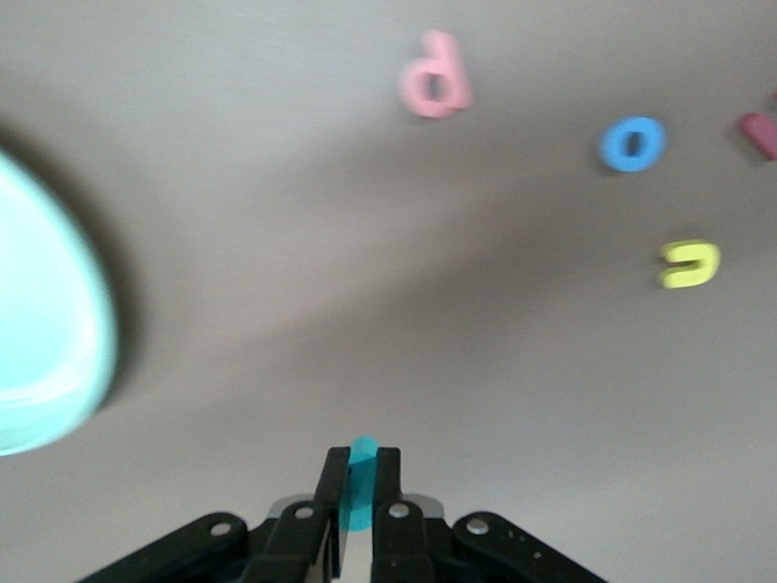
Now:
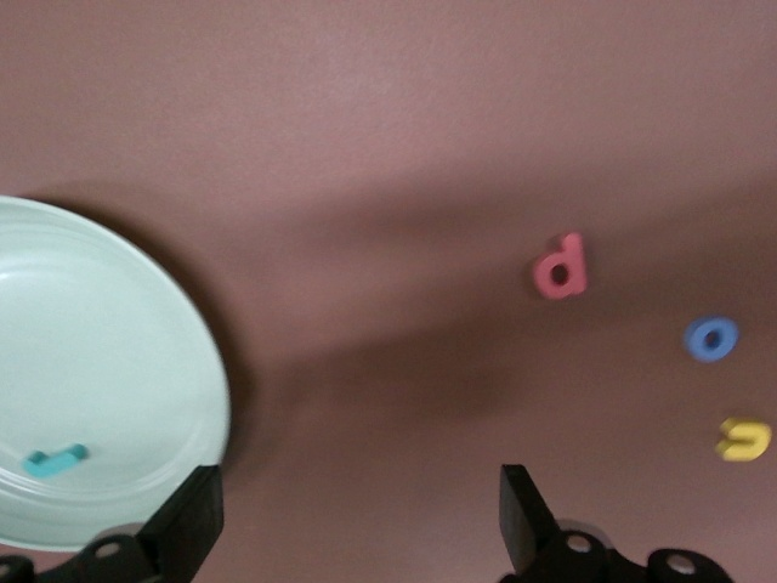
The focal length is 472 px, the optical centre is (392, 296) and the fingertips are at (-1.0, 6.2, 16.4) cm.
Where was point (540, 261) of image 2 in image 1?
[406, 71]
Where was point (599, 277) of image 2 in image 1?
[486, 85]
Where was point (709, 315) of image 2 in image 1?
[624, 115]
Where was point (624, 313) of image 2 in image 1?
[524, 127]
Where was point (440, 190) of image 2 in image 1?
out of view
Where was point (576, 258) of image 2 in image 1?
[451, 63]
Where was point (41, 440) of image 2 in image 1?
out of view
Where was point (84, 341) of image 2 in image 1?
out of view
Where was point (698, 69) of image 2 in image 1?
out of view
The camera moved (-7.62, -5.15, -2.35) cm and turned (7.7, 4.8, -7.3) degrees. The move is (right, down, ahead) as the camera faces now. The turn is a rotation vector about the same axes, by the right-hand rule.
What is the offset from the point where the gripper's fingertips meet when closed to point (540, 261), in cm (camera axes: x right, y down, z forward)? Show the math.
In image 1: (406, 71)
Lens distortion: small
Without the rotation = (406, 71) rotated by (-7.7, -4.8, 7.3) degrees = (390, 146)
Shift in x = 390 − 540 = -150 px
Pixels from centre = 390 − 392 = -2 px
Depth = (focal length × move right − pixels from centre × move ahead) / shift = (472 × (-7.62) − (-2) × (-2.35)) / (-150) = (-3596.64 − 4.7) / (-150) = -3601.34 / (-150) = 24.0 cm
Right of the camera = (x − centre x) × depth / focal length = (540 − 392) × 24.0 / 472 = 7.5 cm
Down from the camera = (y − centre y) × depth / focal length = (261 − 296) × 24.0 / 472 = -1.8 cm
From the fingertips = (right, down, depth) − fingertips = (7.5, -1.8, 24.0) − (-1.0, 6.2, 16.4) = (8.5, -8.0, 7.6) cm
Would the fingertips close on that exact spot? no
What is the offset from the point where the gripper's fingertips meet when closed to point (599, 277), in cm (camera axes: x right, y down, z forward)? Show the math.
In image 1: (486, 85)
Lens distortion: small
Without the rotation = (486, 85) rotated by (-7.7, -4.8, 7.3) degrees = (463, 170)
Shift in x = 463 − 599 = -136 px
Pixels from centre = 463 − 392 = 71 px
Depth = (focal length × move right − pixels from centre × move ahead) / shift = (472 × (-7.62) − 71 × (-2.35)) / (-136) = (-3596.64 − (-166.85)) / (-136) = -3429.79 / (-136) = 25.2 cm
Right of the camera = (x − centre x) × depth / focal length = (599 − 392) × 25.2 / 472 = 11.1 cm
Down from the camera = (y − centre y) × depth / focal length = (277 − 296) × 25.2 / 472 = -1.0 cm
From the fingertips = (right, down, depth) − fingertips = (11.1, -1.0, 25.2) − (-1.0, 6.2, 16.4) = (12.1, -7.2, 8.8) cm
Would the fingertips close on that exact spot? no
